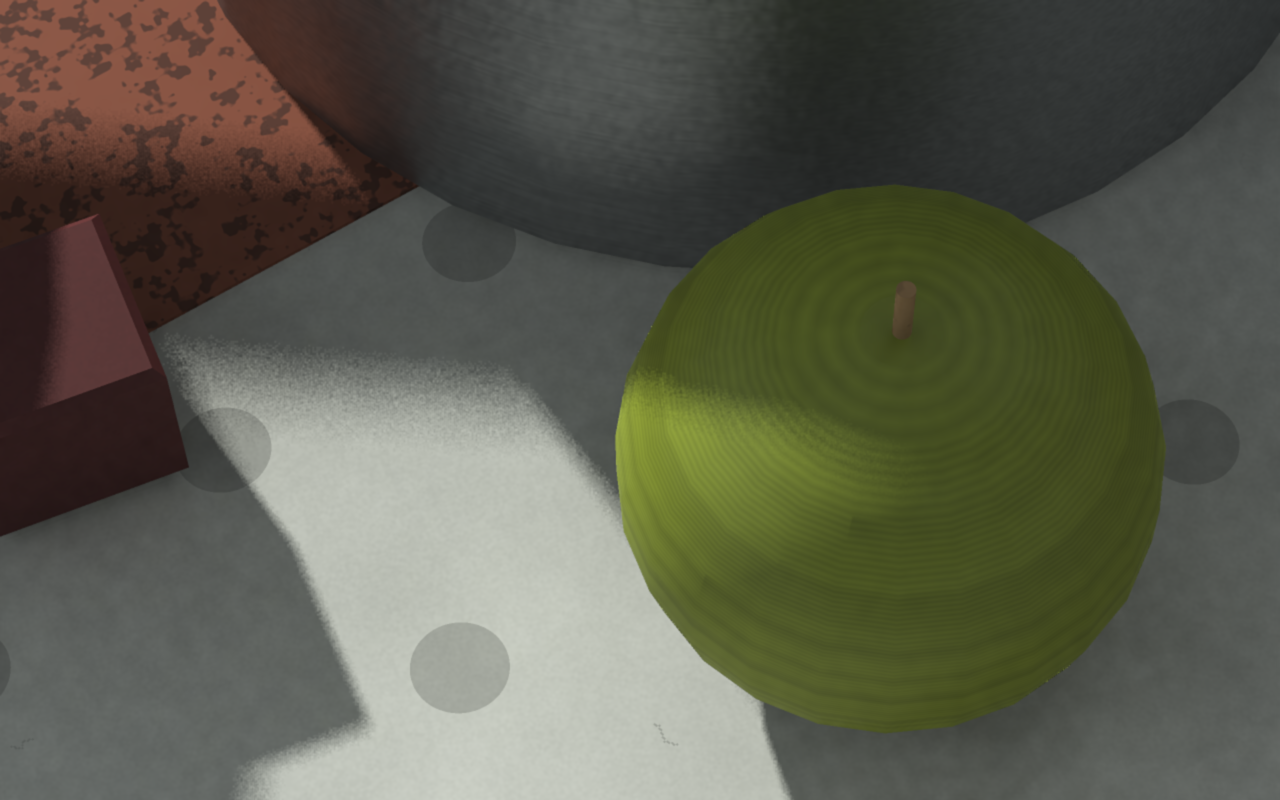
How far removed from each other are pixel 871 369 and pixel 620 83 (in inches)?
2.64

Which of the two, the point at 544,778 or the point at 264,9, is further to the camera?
the point at 264,9

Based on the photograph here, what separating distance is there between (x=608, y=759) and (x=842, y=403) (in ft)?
0.25

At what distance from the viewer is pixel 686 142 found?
0.51 meters

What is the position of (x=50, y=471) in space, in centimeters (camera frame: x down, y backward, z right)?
(1.0, -51.2, -8.3)

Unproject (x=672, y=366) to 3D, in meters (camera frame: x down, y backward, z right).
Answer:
(-0.004, -0.472, 0.004)

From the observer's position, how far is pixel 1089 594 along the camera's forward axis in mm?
469

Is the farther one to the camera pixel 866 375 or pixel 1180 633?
pixel 1180 633

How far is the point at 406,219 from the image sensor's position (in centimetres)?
54.9

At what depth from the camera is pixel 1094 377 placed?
466mm

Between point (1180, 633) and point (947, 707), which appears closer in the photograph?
point (947, 707)

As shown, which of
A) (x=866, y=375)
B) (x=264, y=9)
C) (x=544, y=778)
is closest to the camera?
(x=866, y=375)

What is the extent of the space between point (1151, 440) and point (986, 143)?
6.4 centimetres

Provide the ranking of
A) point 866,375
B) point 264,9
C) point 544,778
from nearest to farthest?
point 866,375
point 544,778
point 264,9

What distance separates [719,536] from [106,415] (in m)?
0.10

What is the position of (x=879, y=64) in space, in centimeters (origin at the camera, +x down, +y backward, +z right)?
(-4.6, -49.6, 3.2)

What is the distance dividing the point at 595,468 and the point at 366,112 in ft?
0.21

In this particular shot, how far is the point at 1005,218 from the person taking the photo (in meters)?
0.48

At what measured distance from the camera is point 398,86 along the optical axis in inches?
20.79

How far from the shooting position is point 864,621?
0.46m

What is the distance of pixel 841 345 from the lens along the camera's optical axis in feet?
1.51

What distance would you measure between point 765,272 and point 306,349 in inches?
3.72

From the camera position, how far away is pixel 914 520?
455 millimetres
